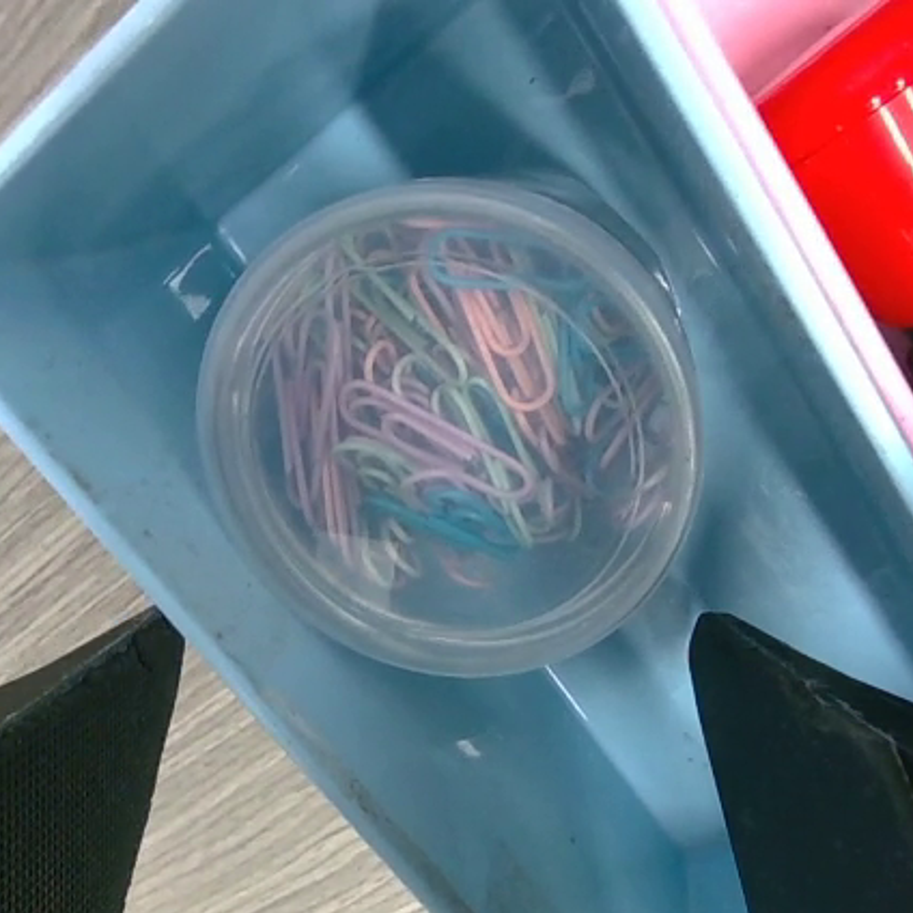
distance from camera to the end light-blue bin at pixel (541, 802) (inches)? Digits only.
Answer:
5.8
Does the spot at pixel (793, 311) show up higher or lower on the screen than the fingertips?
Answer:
higher
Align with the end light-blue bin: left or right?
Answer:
right
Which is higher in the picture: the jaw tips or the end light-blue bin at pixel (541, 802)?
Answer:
the jaw tips
